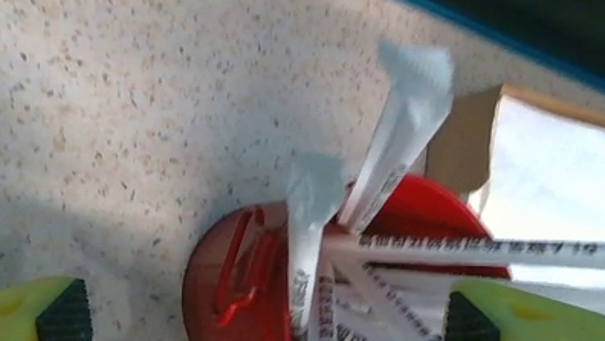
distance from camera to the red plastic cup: 21.1 centimeters
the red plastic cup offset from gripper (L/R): 1.0 centimeters left
